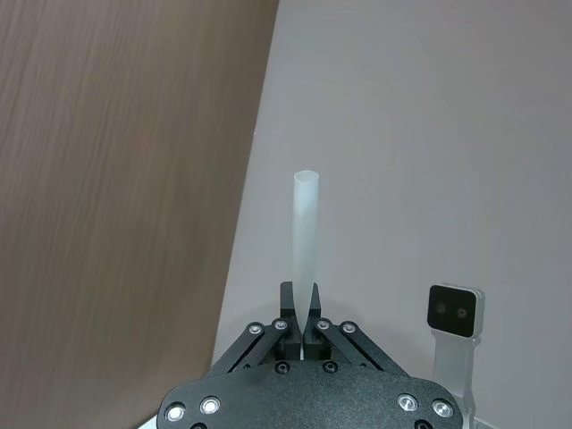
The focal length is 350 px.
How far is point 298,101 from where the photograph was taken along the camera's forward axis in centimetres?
81.8

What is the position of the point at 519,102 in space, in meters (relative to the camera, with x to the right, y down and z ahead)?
(0.453, -0.220, 0.672)

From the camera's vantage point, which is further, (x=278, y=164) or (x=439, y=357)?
(x=278, y=164)

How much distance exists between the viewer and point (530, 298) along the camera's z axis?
64.5 centimetres

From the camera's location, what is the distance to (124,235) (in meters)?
0.480

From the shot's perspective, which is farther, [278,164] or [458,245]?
[278,164]

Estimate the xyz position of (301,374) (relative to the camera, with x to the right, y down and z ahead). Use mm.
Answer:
(6, 60, 132)

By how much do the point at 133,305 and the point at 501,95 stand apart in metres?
0.767

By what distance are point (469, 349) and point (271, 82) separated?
0.721m

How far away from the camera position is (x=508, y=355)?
2.136ft

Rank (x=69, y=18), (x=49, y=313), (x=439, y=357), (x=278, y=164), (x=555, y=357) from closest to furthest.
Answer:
(x=439, y=357) → (x=69, y=18) → (x=49, y=313) → (x=555, y=357) → (x=278, y=164)

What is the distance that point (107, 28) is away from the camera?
395mm

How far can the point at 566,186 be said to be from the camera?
0.638m

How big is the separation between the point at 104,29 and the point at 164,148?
0.587 feet

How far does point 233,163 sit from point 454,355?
1.917 ft

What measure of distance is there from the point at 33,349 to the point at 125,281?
0.459 feet

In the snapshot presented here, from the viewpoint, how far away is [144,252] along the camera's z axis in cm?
52.7

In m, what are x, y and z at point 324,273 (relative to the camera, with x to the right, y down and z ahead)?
(0.087, 0.125, 0.774)

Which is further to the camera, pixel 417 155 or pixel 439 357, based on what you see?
pixel 417 155

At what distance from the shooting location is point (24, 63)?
31.7 cm

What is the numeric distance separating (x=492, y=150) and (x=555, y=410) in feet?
1.590

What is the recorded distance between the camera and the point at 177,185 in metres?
0.580

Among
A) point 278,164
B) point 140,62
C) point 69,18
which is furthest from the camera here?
point 278,164
